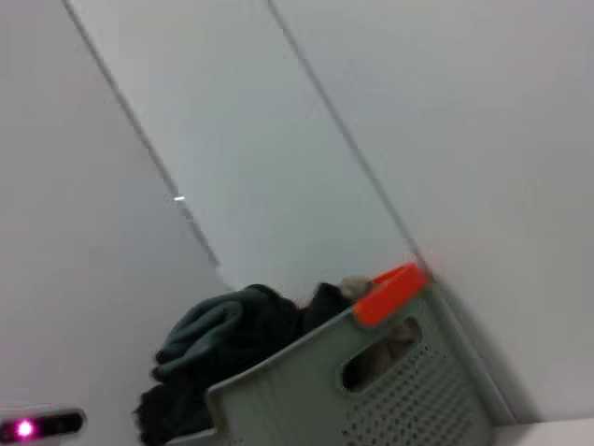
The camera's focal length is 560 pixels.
### Are the camera and the box at pixel column 391, row 393 separated by more than 70 cm?
nope

### Does the surface at column 530, row 17 or the surface at column 395, row 234 sit farther from the camera?
the surface at column 395, row 234

### Estimate how far the box at pixel column 391, row 393 lies from the surface at column 560, row 424 in the physical scene.
17.2 cm

### From where this photo was taken, how far away is the surface at column 215, row 278?
89.3 cm

### Please identify which of the surface at column 583, row 181 and the surface at column 381, row 365 is nearest the camera.
the surface at column 583, row 181

### Please tell me the depth of the surface at column 560, row 424 as seen from the camera.
54.5 cm

### depth of the surface at column 504, row 215
51.1 cm

### Measure the surface at column 395, row 234 to the surface at column 504, row 215, straight line.
13.0 cm

